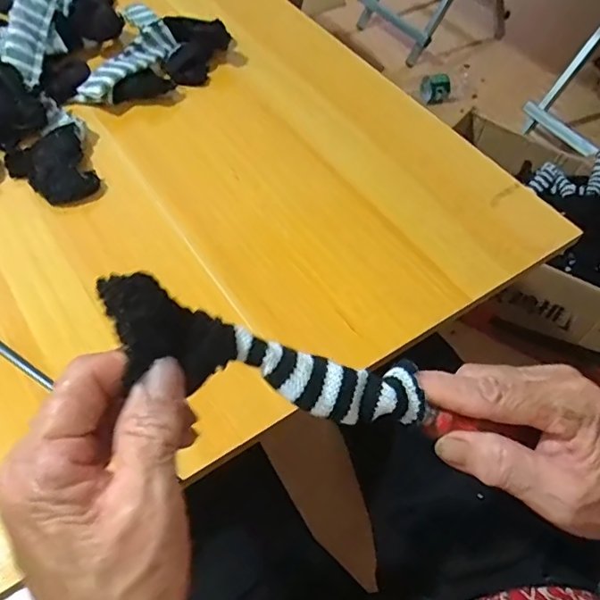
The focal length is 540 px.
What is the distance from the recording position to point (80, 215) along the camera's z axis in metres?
0.455

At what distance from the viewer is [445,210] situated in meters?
0.481

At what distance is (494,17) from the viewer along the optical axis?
1.501 metres

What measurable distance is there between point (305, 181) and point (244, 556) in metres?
0.314

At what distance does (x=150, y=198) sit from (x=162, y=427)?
0.310m

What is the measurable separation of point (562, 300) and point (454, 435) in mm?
679

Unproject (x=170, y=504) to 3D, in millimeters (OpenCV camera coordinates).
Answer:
(-44, 70, 184)

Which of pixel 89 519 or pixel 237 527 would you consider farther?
pixel 237 527

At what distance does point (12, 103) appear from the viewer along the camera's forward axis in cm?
48.6

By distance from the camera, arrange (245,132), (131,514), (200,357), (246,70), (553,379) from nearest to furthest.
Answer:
(131,514)
(200,357)
(553,379)
(245,132)
(246,70)

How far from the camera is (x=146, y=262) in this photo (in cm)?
43.2

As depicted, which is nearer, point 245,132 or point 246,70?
point 245,132

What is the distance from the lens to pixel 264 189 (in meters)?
0.485

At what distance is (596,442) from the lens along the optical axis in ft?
0.819

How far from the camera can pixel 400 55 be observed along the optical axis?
153.1cm

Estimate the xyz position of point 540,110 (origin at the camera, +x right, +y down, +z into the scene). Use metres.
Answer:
(0.563, -0.444, 1.267)

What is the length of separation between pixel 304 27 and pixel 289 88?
0.406ft

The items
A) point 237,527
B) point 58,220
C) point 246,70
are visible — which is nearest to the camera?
point 237,527

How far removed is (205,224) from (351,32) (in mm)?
1354

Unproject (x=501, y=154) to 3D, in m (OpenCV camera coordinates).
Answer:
(0.407, -0.293, 1.094)

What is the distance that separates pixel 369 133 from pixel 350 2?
1.239 metres

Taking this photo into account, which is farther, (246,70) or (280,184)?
(246,70)

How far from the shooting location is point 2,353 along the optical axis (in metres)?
0.374
